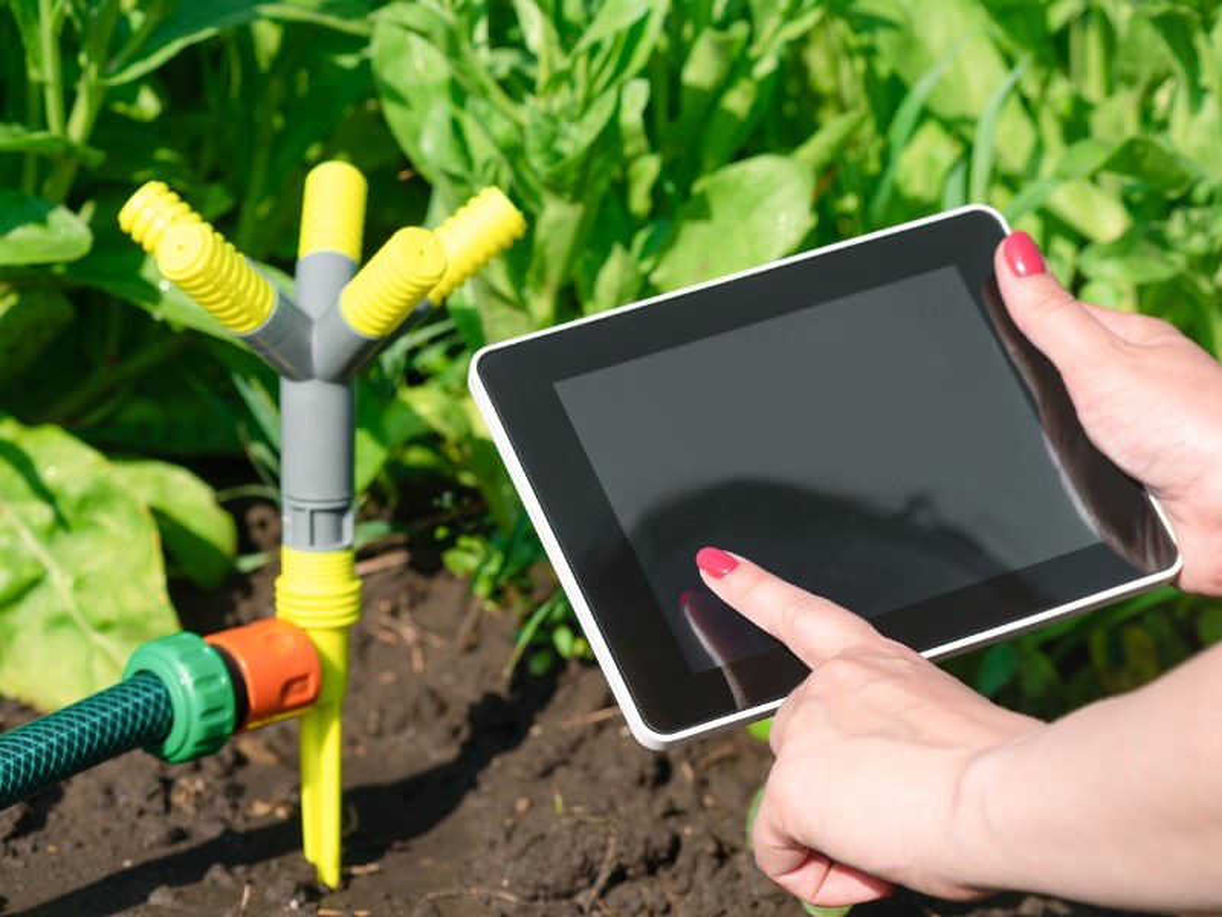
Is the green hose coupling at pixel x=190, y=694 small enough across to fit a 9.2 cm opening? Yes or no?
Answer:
yes
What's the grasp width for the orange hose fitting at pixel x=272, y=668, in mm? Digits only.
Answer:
33
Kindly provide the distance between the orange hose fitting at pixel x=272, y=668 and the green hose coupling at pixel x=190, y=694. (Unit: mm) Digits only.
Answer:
30
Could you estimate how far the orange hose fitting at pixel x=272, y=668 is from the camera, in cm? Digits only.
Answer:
72.4
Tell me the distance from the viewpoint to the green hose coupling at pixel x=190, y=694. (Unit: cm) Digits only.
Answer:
70.6
